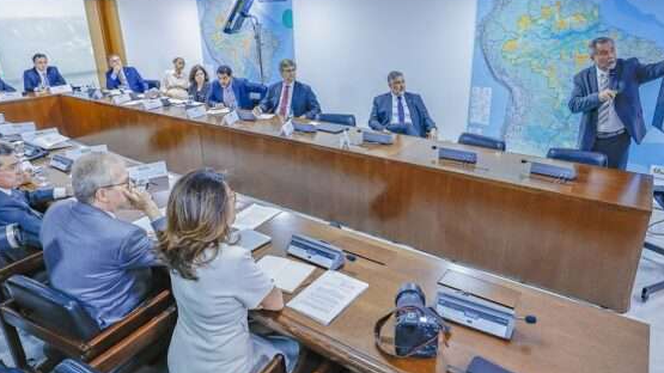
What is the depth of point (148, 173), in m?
2.77
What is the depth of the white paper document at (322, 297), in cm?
159.5
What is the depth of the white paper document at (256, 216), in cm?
226.8
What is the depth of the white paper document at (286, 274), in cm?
176.7
